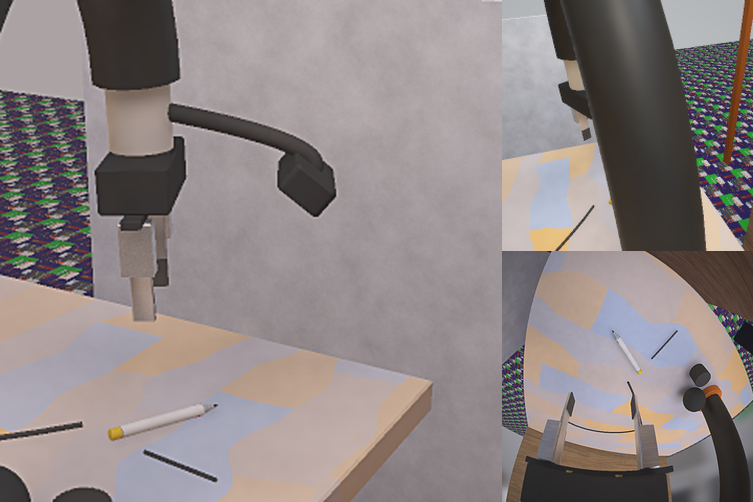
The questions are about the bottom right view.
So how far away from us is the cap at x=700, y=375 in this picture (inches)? Around 8.4 in.
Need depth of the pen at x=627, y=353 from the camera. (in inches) Looks like 7.7 in.
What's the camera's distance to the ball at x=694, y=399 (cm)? Looks like 23.6 cm.
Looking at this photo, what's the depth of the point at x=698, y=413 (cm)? Estimated at 36.1 cm.
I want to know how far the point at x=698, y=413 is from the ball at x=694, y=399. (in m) The distance is about 0.175 m.
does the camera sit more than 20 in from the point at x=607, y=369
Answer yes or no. no
